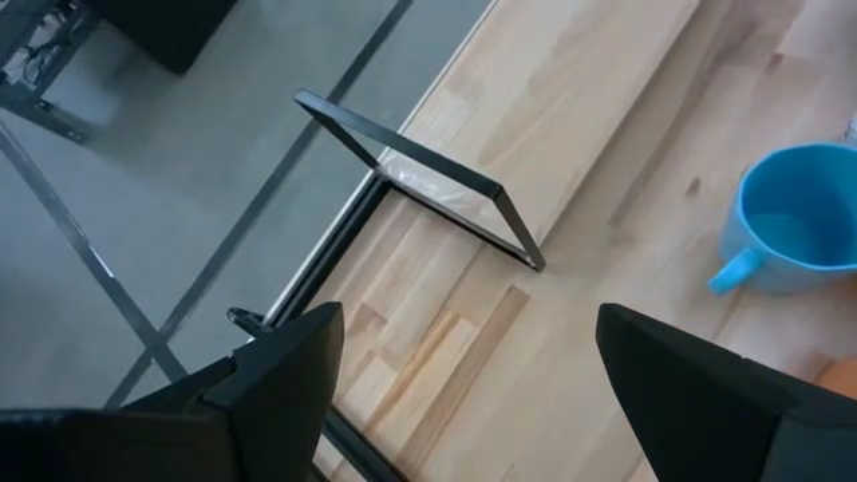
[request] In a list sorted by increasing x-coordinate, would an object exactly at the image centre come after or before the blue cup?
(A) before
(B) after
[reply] (A) before
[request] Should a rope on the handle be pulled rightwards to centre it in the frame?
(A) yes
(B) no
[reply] (B) no
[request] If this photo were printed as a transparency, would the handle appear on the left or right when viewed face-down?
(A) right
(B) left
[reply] (B) left
